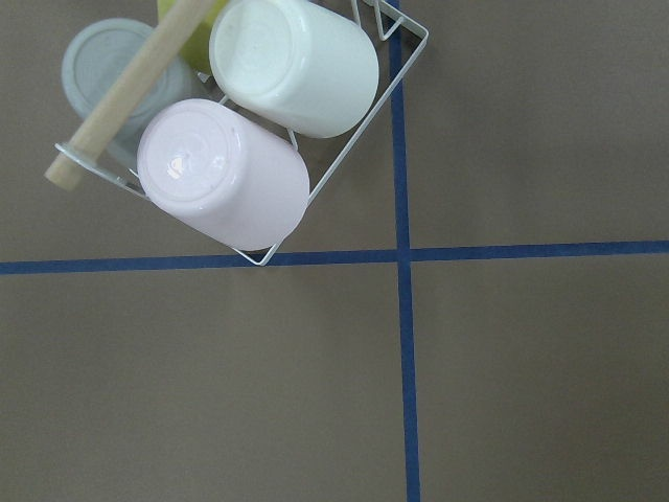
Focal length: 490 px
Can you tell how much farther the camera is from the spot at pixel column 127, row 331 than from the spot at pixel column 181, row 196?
0.160 meters
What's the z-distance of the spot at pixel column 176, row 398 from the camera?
0.381 meters
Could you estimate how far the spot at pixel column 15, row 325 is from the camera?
0.394 meters
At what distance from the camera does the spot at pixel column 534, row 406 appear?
0.365 meters
